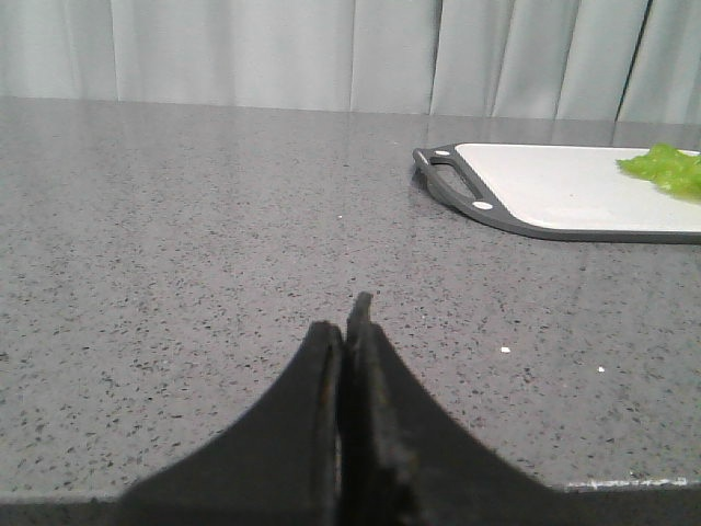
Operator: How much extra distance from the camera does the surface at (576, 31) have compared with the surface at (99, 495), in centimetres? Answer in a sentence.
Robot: The depth of the surface at (576, 31) minus the depth of the surface at (99, 495) comes out to 56.7 centimeters.
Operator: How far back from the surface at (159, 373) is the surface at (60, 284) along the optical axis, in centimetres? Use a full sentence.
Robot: Subtracting the depth of the surface at (159, 373) from that of the surface at (60, 284) gives 6.2 centimeters.
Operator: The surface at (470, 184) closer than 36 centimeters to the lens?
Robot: no
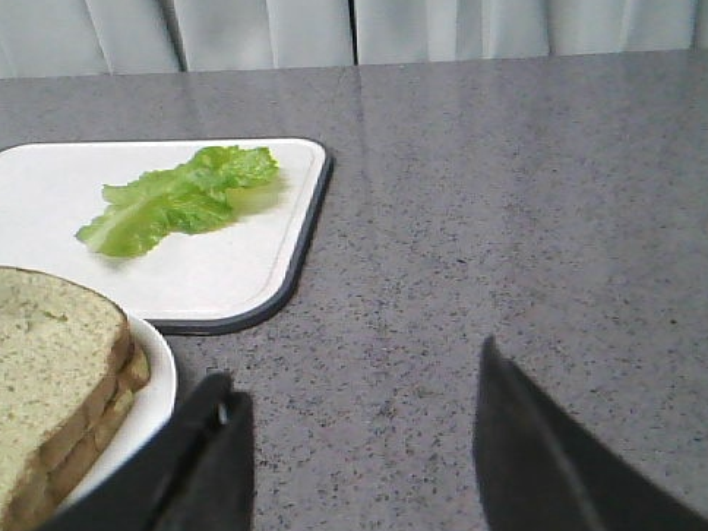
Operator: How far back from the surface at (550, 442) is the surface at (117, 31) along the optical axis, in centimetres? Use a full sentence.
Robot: Subtracting the depth of the surface at (550, 442) from that of the surface at (117, 31) gives 68.0 centimeters.
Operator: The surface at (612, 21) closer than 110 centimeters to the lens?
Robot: yes
